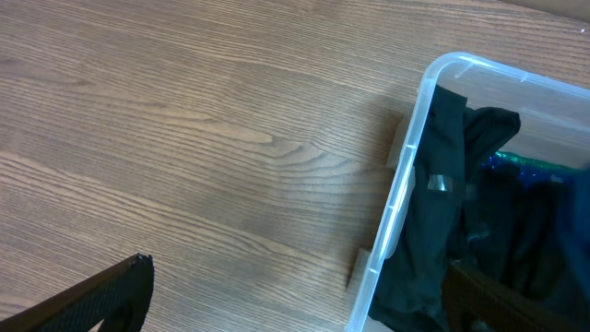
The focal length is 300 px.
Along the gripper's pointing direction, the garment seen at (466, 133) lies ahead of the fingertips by 20.0 centimeters.
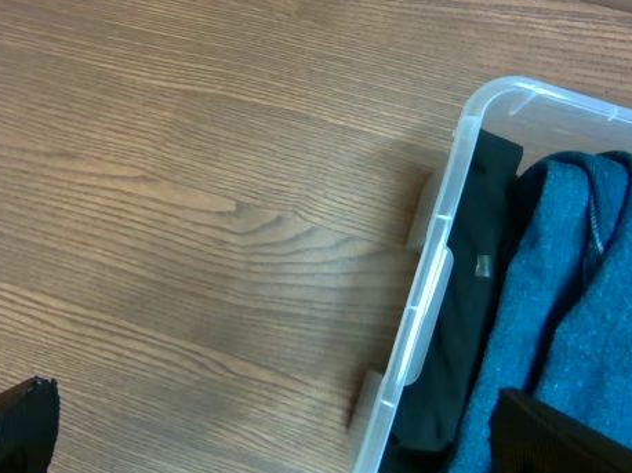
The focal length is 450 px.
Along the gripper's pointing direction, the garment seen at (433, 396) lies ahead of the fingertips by 11.8 centimeters.
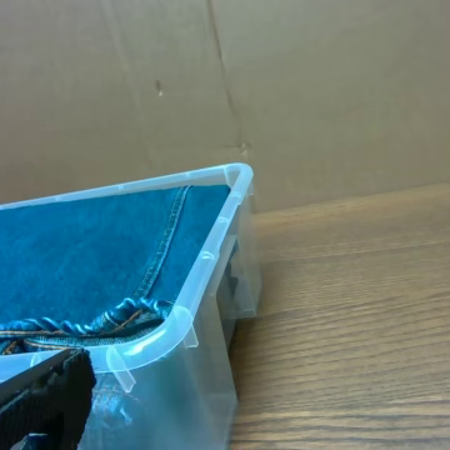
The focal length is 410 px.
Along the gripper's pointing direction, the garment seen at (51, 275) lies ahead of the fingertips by 19.0 centimeters.
